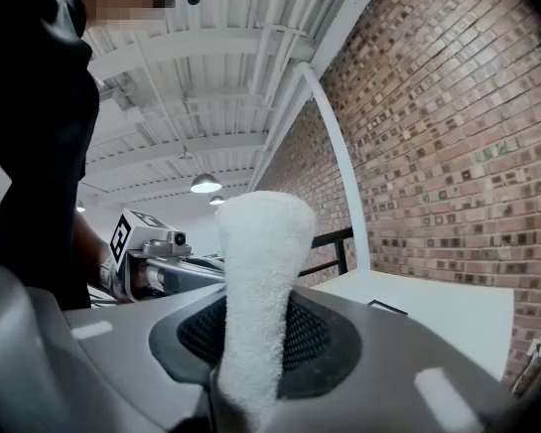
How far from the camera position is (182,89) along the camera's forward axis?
50.02 inches

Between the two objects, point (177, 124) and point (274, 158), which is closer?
point (177, 124)

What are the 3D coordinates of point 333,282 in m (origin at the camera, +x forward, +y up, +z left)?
(0.747, -0.356, -0.339)

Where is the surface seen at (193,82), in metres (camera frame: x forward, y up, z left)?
(1.272, 1.587, 0.899)

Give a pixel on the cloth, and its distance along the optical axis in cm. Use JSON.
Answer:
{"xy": [255, 280], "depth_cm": 8.6}

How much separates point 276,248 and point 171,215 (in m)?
5.313

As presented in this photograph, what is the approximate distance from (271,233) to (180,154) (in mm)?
2771

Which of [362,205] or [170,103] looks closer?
[362,205]

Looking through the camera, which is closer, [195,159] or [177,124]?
[177,124]

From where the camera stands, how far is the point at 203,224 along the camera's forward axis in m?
4.591

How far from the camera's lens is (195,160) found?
3143 millimetres

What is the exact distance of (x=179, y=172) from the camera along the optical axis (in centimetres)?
347.6

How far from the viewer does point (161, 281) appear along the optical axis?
0.125 metres

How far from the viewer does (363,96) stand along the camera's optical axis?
2.577 ft

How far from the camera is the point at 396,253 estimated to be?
0.831 metres

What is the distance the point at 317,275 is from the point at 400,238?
4.132 feet

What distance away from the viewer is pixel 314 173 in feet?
5.341

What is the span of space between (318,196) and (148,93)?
7.633 ft
